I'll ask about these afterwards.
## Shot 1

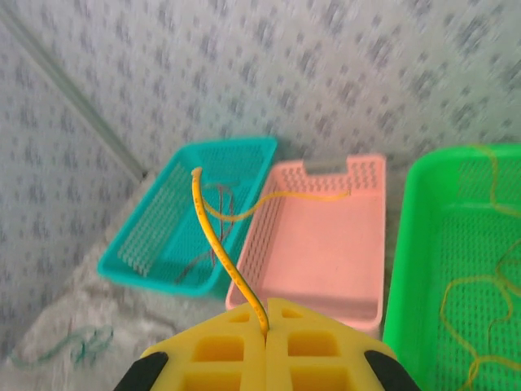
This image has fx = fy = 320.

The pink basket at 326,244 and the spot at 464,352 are 9.4 inches apart.
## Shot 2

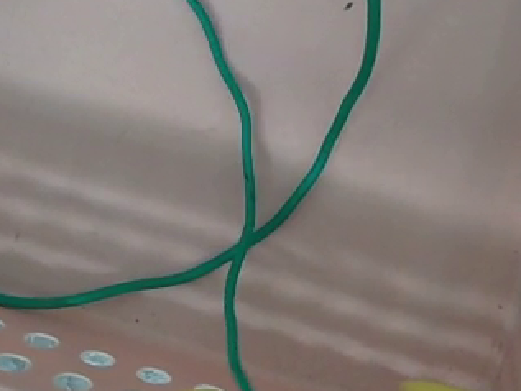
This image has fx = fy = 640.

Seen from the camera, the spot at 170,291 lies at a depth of 7.1 inches.
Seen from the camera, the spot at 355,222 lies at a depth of 6.9 inches.
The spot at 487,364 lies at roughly 6.8 inches from the camera.
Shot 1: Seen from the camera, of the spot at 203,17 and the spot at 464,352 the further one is the spot at 203,17.
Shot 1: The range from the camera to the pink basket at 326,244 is 21.6 inches.
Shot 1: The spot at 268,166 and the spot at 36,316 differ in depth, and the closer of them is the spot at 268,166.
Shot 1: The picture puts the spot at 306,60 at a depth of 20.8 inches.
